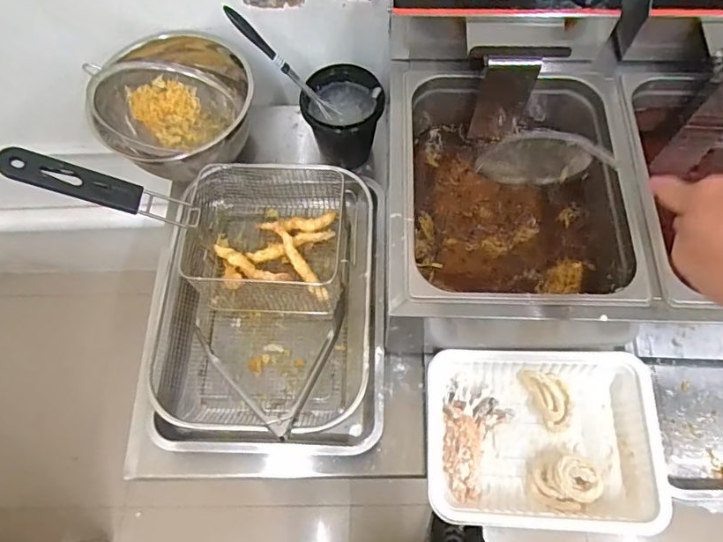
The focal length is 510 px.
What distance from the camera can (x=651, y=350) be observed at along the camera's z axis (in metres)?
0.684

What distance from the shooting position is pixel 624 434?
0.626 meters

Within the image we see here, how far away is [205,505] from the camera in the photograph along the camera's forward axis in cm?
136.1

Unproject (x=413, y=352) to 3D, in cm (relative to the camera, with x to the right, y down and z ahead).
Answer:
(7.2, 11.1, 70.5)

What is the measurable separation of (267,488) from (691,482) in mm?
1031

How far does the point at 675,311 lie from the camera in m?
0.536

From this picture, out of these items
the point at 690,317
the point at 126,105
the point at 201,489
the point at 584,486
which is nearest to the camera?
the point at 690,317

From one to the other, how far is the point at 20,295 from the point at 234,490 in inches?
36.80

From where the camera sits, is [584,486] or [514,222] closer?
[584,486]

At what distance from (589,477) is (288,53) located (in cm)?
74.8

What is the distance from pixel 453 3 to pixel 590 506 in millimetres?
608

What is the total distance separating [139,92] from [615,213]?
0.682 meters

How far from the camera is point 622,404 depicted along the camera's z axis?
636 mm

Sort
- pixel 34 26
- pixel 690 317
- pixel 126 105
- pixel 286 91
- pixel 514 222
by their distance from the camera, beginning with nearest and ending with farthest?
pixel 690 317 < pixel 514 222 < pixel 126 105 < pixel 286 91 < pixel 34 26

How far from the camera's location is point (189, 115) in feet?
2.609

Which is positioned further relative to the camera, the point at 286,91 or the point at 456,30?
the point at 286,91

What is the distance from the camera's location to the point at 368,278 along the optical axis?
67.2cm

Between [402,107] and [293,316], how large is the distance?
0.319m

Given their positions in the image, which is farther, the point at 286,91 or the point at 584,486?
the point at 286,91

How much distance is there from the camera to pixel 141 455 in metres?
0.679

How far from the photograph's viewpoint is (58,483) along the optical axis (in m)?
1.363

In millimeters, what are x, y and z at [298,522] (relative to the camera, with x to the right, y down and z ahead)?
(-161, 644, 1315)

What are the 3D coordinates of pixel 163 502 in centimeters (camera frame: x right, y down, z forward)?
(-52.7, 61.7, 136.7)
